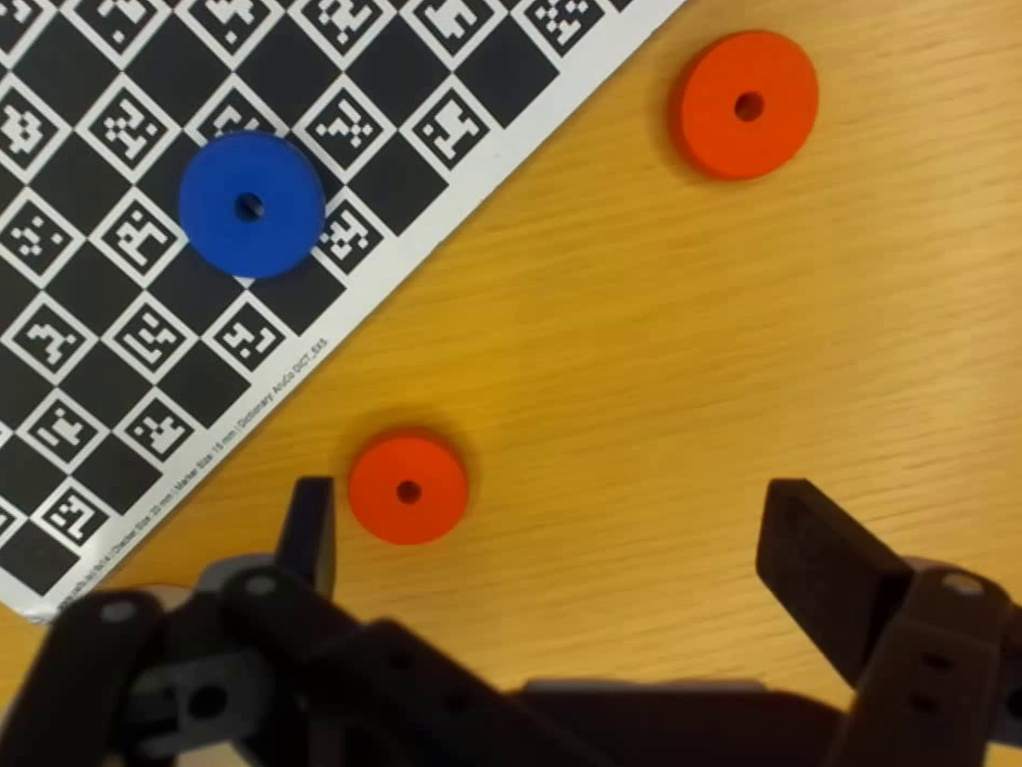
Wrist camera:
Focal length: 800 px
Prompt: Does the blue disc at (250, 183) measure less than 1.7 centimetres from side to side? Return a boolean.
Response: false

